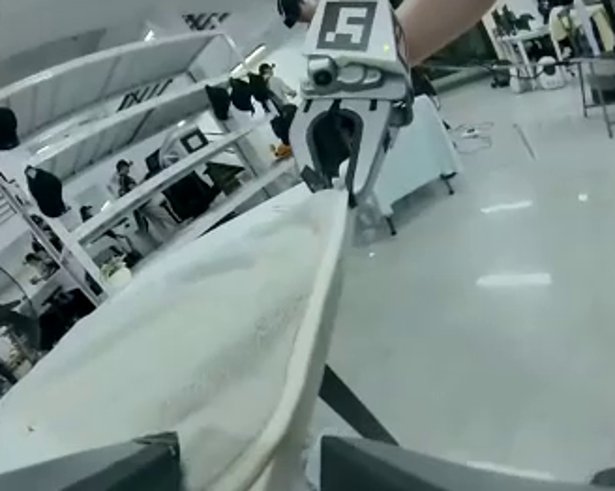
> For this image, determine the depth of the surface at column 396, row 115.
About 0.28 metres.
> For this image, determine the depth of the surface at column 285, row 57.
About 5.32 metres.
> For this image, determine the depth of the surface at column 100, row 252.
About 2.25 metres.
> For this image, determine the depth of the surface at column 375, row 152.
About 0.26 metres.
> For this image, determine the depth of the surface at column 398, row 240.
About 1.72 metres.
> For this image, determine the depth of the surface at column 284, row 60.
About 5.37 metres.
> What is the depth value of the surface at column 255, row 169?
About 2.84 metres.
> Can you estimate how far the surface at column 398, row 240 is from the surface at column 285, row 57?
About 5.24 metres.
